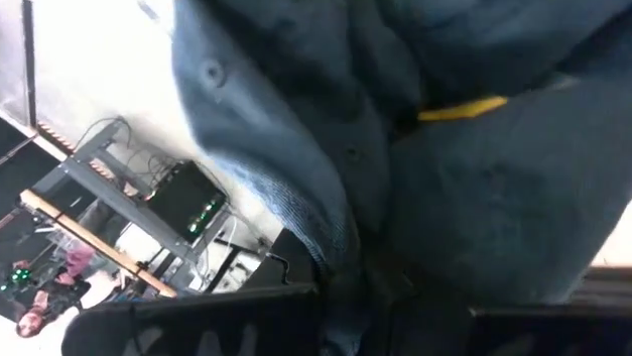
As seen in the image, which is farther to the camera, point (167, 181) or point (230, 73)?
point (167, 181)

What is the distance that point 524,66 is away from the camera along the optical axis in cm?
12.2

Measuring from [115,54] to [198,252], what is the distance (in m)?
1.545

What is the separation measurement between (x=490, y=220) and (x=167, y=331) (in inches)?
4.72

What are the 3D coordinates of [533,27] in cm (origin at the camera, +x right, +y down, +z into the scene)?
(7.5, -5.2, 11.1)

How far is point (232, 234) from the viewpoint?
3.283 metres

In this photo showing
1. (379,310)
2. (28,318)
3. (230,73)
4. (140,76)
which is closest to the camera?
(379,310)

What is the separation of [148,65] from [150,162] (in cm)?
114.1

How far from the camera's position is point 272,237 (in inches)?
116.93

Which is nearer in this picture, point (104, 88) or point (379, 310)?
point (379, 310)

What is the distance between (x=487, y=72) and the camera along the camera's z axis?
12.7cm

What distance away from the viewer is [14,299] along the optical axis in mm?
2480

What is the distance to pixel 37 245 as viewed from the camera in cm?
259.8

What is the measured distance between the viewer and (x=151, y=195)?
2477 mm

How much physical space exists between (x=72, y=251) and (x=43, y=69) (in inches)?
55.59

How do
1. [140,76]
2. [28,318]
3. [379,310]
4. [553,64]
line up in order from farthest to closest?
[28,318] > [140,76] > [553,64] > [379,310]

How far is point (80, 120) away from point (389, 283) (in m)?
3.579

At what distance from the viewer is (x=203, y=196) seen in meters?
2.650

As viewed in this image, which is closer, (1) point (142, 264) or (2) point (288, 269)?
(2) point (288, 269)

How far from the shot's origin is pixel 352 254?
82 mm

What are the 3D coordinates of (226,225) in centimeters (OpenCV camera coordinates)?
(-86.8, 45.9, 315.5)

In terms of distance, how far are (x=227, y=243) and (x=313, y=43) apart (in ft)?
11.319

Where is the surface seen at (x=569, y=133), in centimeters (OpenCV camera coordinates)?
(9.3, -1.6, 11.8)
